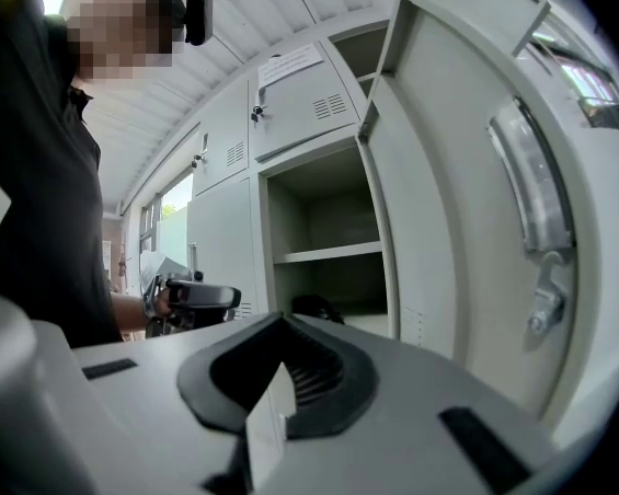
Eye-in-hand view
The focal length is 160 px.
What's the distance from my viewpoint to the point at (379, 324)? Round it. 42 centimeters, roughly.
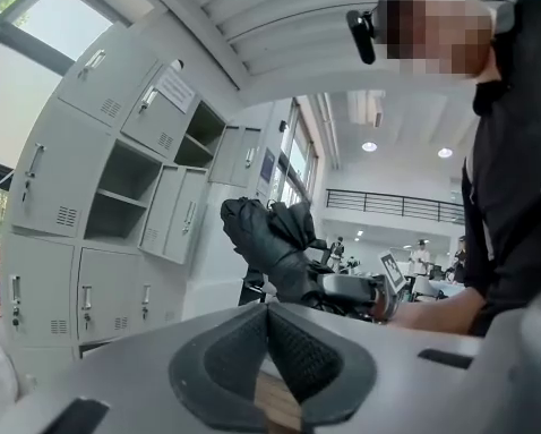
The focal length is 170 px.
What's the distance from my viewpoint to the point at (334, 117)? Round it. 446 centimeters, roughly.
